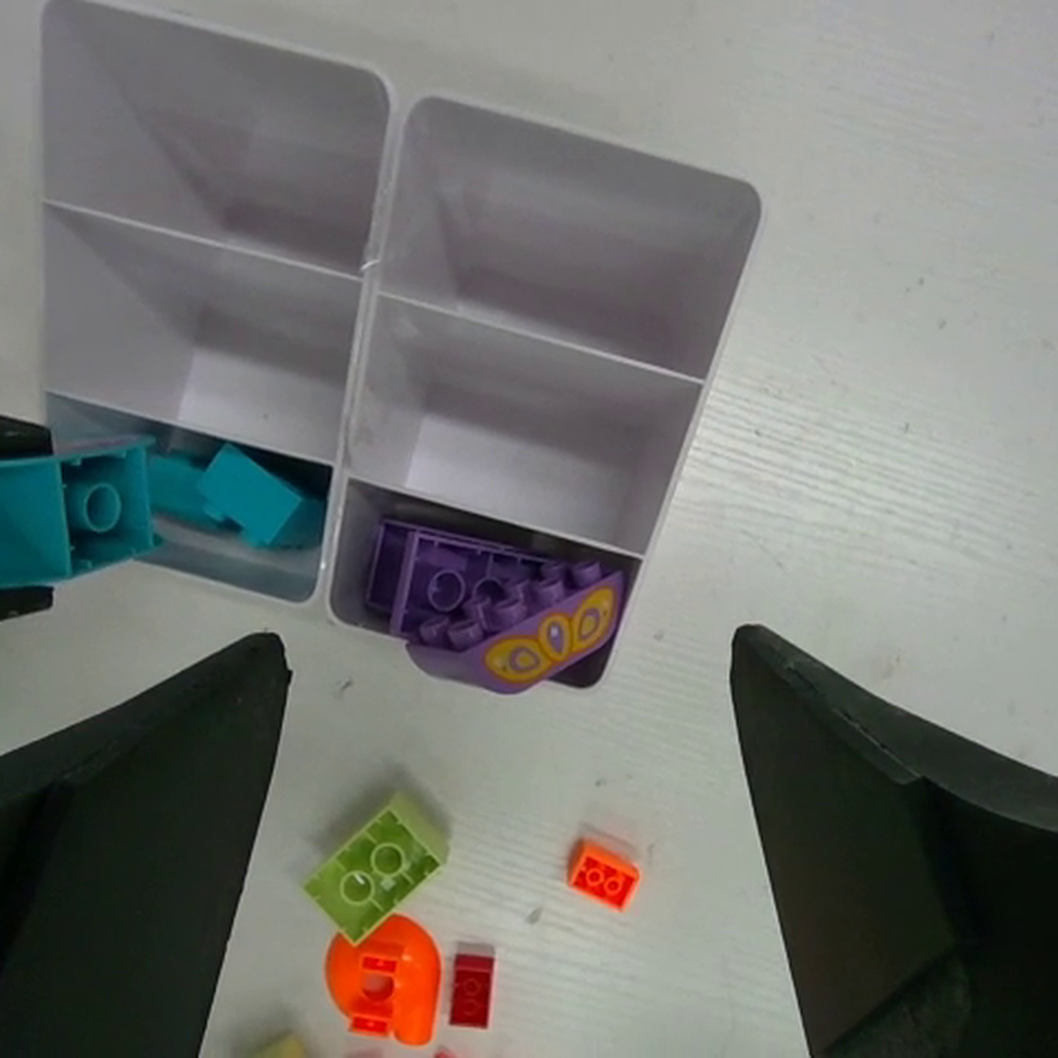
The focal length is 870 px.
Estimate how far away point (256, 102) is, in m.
0.247
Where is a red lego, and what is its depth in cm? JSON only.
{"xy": [472, 968], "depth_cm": 34.2}
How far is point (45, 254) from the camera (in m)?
0.244
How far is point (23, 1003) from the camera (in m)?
0.074
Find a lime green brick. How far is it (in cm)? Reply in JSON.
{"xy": [397, 849], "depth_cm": 33.0}
